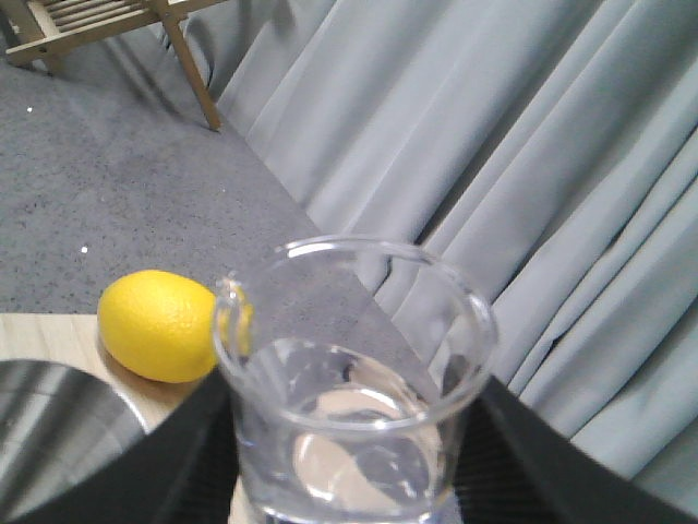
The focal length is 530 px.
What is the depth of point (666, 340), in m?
0.506
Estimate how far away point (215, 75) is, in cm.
96.4
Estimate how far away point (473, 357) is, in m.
0.089
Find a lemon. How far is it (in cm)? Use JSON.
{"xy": [154, 313], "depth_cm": 31.2}
